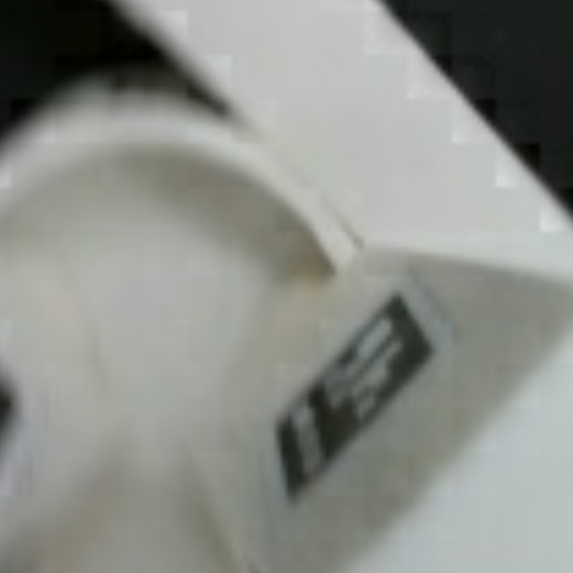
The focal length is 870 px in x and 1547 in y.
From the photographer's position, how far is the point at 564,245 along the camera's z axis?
14.8 centimetres

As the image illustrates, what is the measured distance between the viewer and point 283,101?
14.2cm

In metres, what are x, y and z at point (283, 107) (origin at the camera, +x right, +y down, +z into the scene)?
(0.000, -0.016, 0.142)

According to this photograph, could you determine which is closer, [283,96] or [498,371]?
[498,371]

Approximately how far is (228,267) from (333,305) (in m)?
0.03

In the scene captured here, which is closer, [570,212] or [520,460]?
[520,460]

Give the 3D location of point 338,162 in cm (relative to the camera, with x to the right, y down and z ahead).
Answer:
(0.9, -1.1, 14.4)

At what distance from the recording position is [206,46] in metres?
0.14

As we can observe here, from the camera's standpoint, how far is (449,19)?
0.558ft

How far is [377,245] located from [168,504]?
56 millimetres

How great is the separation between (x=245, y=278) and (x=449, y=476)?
3.42 inches

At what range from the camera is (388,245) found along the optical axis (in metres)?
0.14

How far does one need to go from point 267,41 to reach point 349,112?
15mm

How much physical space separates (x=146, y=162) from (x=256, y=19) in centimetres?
3.2

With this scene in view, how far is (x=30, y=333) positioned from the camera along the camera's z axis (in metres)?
0.15

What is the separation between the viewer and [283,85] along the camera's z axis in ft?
0.47

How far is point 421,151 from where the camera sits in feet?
0.47

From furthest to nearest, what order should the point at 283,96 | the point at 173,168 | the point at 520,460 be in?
the point at 173,168 → the point at 283,96 → the point at 520,460

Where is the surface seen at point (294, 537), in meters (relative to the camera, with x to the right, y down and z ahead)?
(0.001, 0.016, 0.098)

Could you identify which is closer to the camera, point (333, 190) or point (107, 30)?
point (333, 190)

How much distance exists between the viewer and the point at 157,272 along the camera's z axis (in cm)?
16.8

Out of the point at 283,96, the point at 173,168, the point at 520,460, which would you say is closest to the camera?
the point at 520,460

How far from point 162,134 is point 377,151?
39 mm
